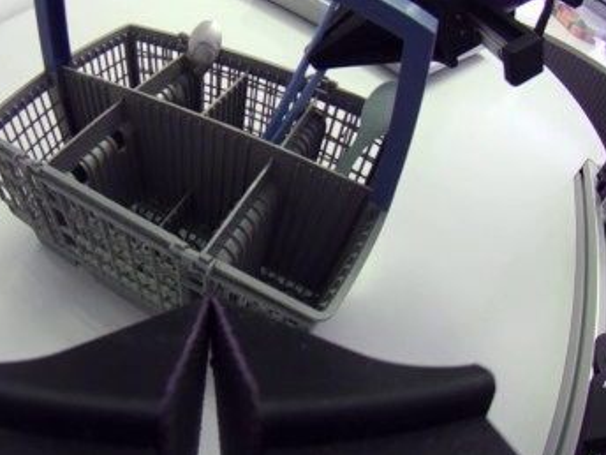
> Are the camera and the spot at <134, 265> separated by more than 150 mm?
yes
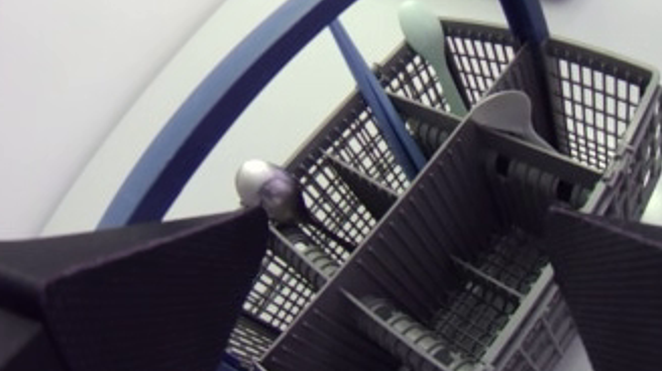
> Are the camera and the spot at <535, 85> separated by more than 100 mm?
yes
